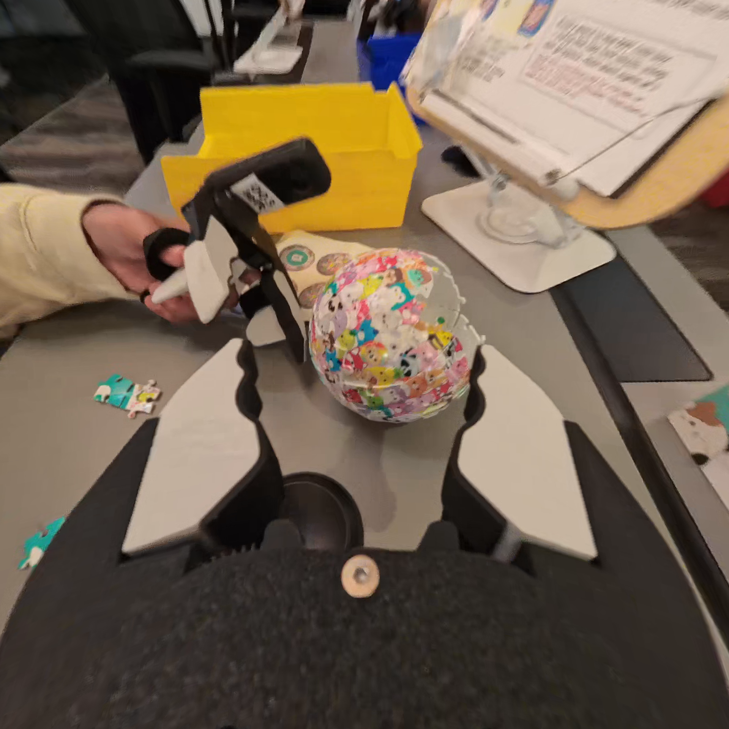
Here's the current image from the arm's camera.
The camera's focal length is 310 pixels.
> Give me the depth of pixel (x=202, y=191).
9.0 in
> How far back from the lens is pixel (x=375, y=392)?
7.0 in
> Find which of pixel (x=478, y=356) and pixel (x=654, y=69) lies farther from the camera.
Pixel (x=654, y=69)
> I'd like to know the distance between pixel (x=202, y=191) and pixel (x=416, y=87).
10.6 in
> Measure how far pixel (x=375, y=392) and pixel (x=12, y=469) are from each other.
12.0 in
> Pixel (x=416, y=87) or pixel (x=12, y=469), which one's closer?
Pixel (x=12, y=469)
